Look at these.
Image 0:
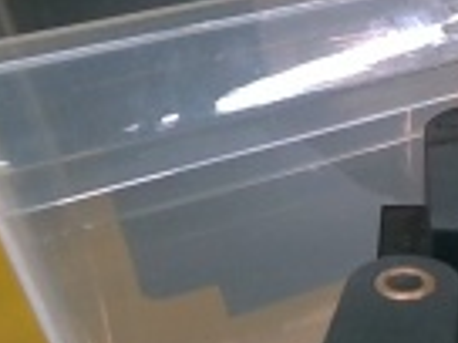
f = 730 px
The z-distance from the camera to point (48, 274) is one hundred twenty-two millimetres.
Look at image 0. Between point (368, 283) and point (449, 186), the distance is twenty-two millimetres.
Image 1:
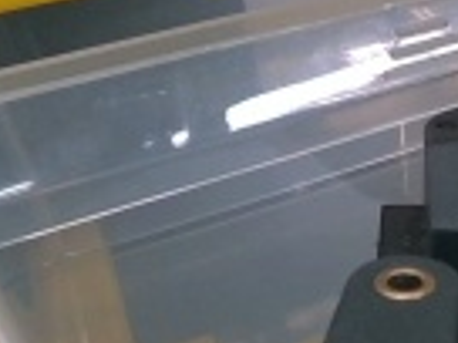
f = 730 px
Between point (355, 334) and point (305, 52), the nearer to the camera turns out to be point (355, 334).
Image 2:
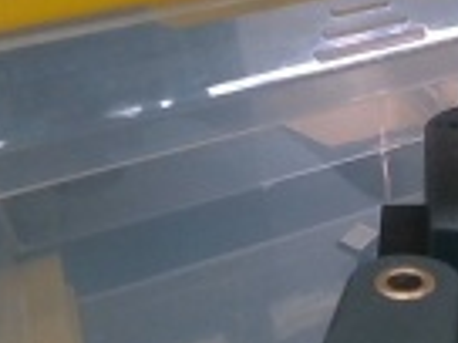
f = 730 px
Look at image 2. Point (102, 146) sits eighty-three millimetres from the camera.
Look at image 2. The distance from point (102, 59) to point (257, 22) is seventeen millimetres.
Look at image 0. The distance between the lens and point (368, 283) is seventy-three millimetres.
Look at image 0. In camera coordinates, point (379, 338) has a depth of sixty-five millimetres.
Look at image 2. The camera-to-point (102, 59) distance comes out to eighty-one millimetres.
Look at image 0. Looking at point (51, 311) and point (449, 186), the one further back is point (51, 311).
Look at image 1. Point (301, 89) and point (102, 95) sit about twenty-one millimetres from each other.
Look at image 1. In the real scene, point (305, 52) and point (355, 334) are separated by thirty-seven millimetres, point to point.
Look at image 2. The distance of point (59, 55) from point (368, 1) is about thirty-four millimetres.
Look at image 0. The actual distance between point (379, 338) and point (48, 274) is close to sixty-nine millimetres.
